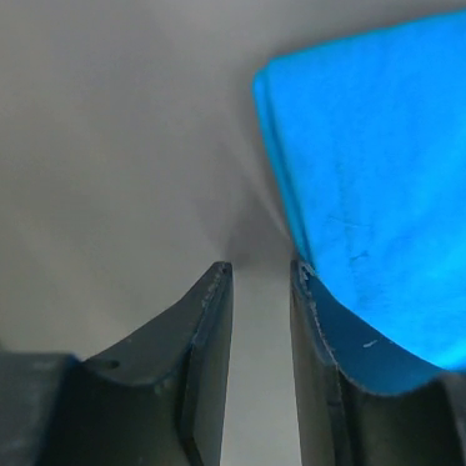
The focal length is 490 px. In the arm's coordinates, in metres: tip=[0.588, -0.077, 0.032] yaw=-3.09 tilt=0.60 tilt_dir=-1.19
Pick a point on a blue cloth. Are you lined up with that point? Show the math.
Blue cloth: pixel (459, 154)
Spot straight below the gripper: (260, 271)
Error right in the picture ≈ 0.053 m
Error up in the picture ≈ 0.039 m
Picture right, in the arm's axes = (cos(yaw), sin(yaw)) = (cos(-3.09), sin(-3.09)) = (-0.999, -0.052)
Picture up, in the arm's axes = (-sin(yaw), cos(yaw)) = (0.052, -0.999)
Move = error right × picture right + error up × picture up = 0.053 × (-0.999, -0.052) + 0.039 × (0.052, -0.999) = (-0.051, -0.042) m
Goal = tip + move = (0.588, -0.077) + (-0.051, -0.042) = (0.537, -0.119) m
Length of the move = √((-0.051)² + (-0.042)²) = 0.066 m
Lined up (within 0.02 m)? 0.066 ≥ 0.02, so no
